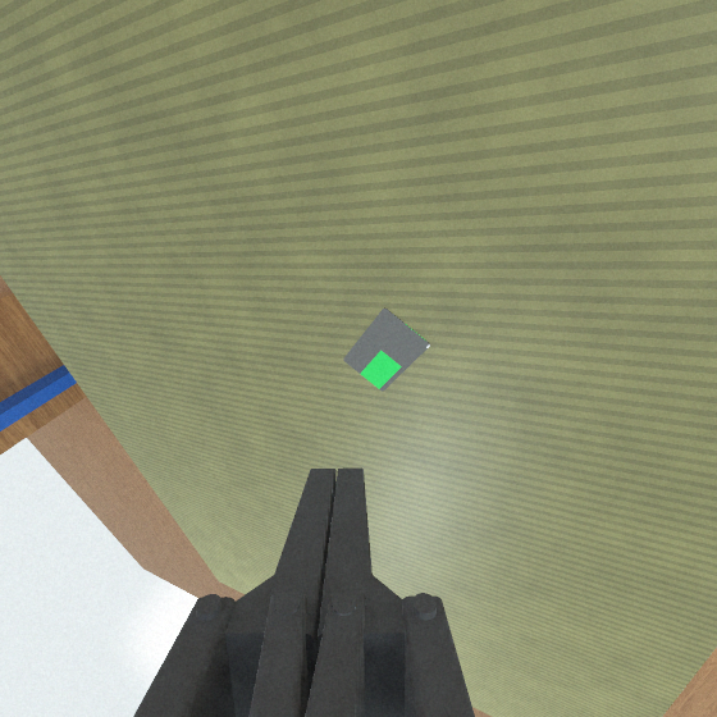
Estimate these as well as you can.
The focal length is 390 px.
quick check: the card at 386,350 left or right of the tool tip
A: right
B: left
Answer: A: right
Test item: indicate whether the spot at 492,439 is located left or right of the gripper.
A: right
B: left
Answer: A: right
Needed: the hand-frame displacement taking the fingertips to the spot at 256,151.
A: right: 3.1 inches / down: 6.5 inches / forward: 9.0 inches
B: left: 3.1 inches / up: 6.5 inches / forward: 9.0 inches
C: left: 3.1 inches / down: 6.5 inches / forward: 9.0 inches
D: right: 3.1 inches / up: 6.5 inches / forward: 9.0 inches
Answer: B: left: 3.1 inches / up: 6.5 inches / forward: 9.0 inches
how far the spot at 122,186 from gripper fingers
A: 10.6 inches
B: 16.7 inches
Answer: B: 16.7 inches
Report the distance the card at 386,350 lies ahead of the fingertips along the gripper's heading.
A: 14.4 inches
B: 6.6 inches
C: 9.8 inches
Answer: C: 9.8 inches
